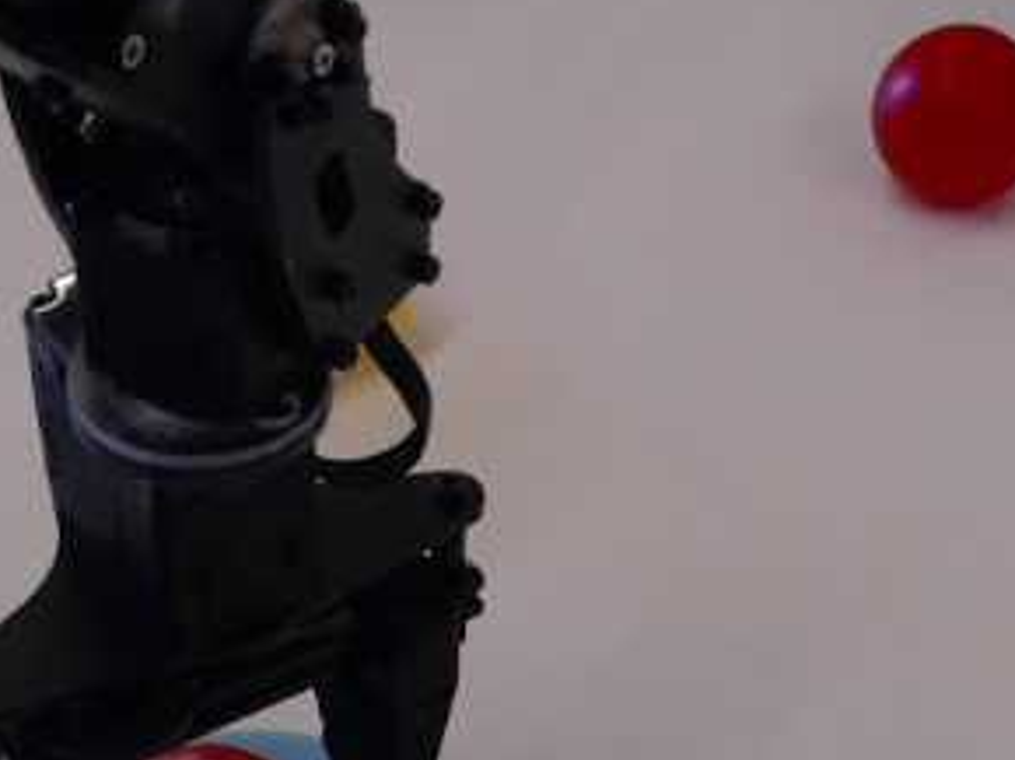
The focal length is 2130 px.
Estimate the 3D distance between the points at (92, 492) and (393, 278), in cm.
6.4
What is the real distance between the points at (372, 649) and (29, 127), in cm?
12.1
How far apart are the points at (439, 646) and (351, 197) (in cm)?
10.1
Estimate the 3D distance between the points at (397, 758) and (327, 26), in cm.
15.4
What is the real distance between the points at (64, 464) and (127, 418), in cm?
4.0
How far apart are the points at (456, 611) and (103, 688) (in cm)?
6.8
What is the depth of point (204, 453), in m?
0.31
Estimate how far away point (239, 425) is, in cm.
31.3
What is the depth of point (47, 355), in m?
0.34
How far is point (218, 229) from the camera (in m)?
0.29
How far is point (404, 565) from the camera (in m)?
0.38
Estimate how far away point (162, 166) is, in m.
0.30
